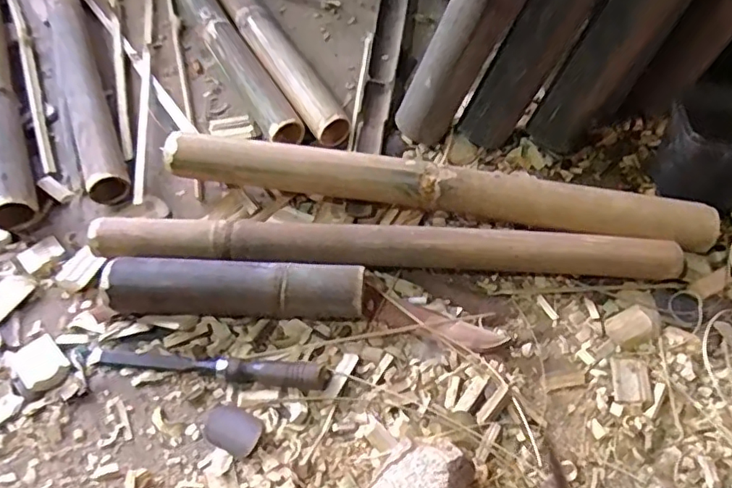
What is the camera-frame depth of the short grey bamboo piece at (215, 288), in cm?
62.1
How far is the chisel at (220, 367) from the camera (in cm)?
59.1
